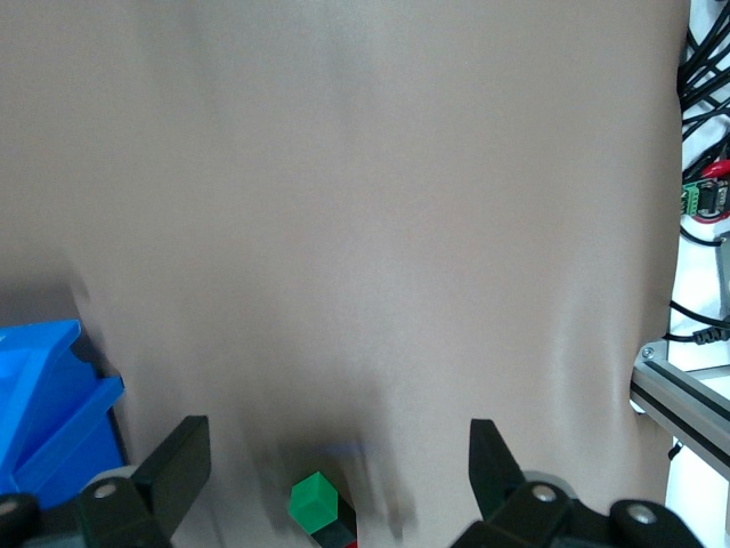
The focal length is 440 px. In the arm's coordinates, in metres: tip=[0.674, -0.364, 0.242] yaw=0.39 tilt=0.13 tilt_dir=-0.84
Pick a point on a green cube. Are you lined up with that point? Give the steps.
Green cube: pixel (314, 501)
Spot straight below the gripper: (345, 290)
Error right in the picture ~ -0.037 m
Error up in the picture ~ -0.200 m
Picture right, in the arm's axes = (cos(yaw), sin(yaw)) = (cos(0.39), sin(0.39)) = (0.925, 0.380)
Picture up, in the arm's axes = (-sin(yaw), cos(yaw)) = (-0.380, 0.925)
Move = error right * picture right + error up * picture up = -0.037 * (0.925, 0.380) + (-0.200) * (-0.380, 0.925) = (0.042, -0.199) m
Goal = tip + move = (0.674, -0.364) + (0.042, -0.199) = (0.716, -0.563) m
Length of the move = sqrt(0.042**2 + (-0.199)**2) = 0.203 m
Lined up (within 0.02 m)? 0.203 >= 0.02, so no
